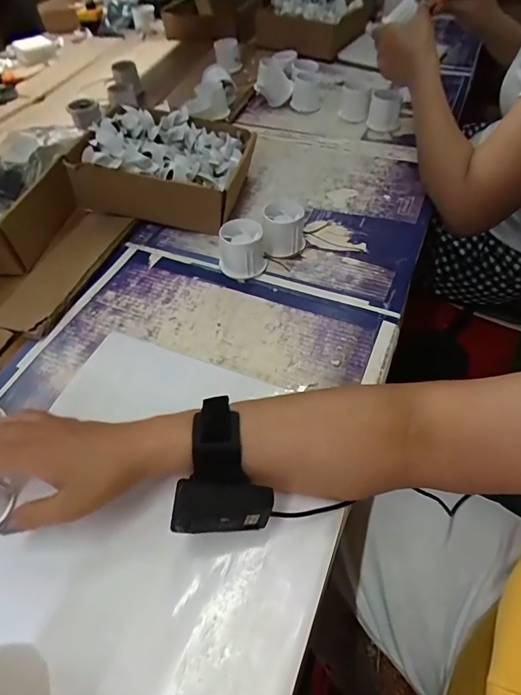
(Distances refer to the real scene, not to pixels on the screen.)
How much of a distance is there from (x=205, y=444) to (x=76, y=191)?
0.412 m

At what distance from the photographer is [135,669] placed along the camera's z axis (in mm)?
282

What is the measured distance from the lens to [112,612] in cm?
30.3

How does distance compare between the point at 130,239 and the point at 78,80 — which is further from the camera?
the point at 78,80

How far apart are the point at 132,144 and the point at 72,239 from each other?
0.166 m

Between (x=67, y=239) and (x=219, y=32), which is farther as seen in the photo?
(x=219, y=32)

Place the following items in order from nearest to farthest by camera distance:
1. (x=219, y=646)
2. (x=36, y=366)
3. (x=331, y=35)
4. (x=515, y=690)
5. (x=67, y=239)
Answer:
(x=515, y=690)
(x=219, y=646)
(x=36, y=366)
(x=67, y=239)
(x=331, y=35)

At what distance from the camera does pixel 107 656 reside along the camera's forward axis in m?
0.284

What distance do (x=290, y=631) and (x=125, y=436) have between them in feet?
0.603

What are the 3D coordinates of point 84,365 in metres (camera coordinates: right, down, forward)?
(-0.186, 0.019, 0.427)

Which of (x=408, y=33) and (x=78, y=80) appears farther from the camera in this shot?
(x=78, y=80)

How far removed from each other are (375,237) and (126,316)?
0.332 metres

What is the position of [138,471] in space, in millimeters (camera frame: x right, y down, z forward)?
(-92, 93, 304)

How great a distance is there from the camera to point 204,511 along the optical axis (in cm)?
28.5

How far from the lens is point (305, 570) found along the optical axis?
0.309m

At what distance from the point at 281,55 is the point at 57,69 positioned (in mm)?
652

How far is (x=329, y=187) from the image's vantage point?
615mm

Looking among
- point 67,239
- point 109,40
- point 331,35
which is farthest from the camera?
point 109,40

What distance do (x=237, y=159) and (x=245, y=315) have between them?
261 mm

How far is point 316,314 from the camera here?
1.500 ft

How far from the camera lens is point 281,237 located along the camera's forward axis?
19.69 inches

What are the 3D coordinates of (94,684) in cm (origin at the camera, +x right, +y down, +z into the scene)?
(-11.1, 22.6, 27.1)

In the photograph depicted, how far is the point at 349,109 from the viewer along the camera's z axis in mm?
729
